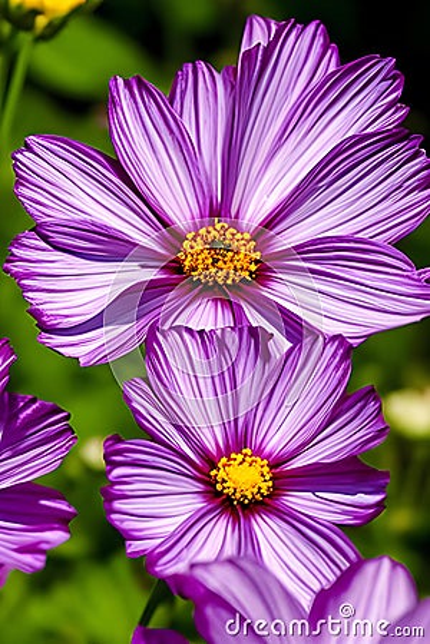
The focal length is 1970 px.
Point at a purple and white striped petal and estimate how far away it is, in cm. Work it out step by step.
Position in the image: (270, 106)
Opposite edges: (230, 215), (300, 25)
Size in the image = √((300 − 230)² + (215 − 25)²) = 202 px
Physical size ≈ 4.0 cm
Depth = focal length × physical size ÷ size in the image = 1970 × 4.0 ÷ 202 = 39.0 cm
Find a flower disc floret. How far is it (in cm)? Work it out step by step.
Position in the image: (220, 255)
Opposite edges: (178, 254), (260, 258)
Size in the image = √((260 − 178)² + (258 − 254)²) = 82 px
Physical size ≈ 1.6 cm
Depth = focal length × physical size ÷ size in the image = 1970 × 1.6 ÷ 82 = 38.4 cm
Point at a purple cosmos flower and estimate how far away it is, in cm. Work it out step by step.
Position in the image: (247, 455)
Opposite edges: (106, 447), (387, 475)
Size in the image = √((387 − 106)² + (475 − 447)²) = 282 px
Physical size ≈ 5.0 cm
Depth = focal length × physical size ÷ size in the image = 1970 × 5.0 ÷ 282 = 34.9 cm
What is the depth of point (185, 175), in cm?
38.2
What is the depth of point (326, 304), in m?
0.37
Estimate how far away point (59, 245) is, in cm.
36.3
